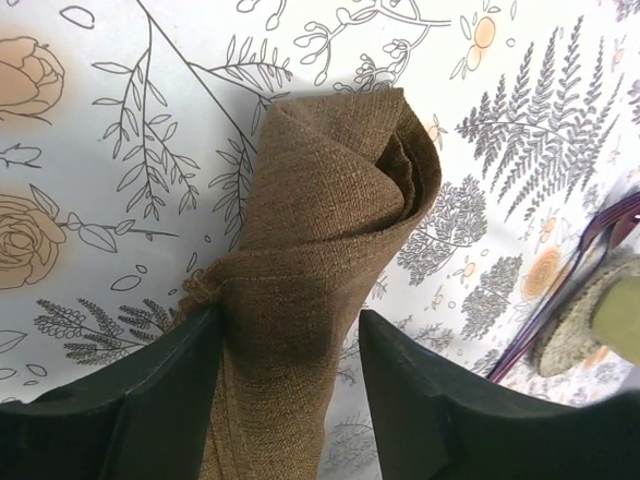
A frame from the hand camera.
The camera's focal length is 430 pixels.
Query: In the direction the gripper is pointing, how far off is the napkin seen at (348,174)? (Unit: centimetres)
Result: 1.4
Query: do i go right to grab the napkin seen at (348,174)?
Result: yes
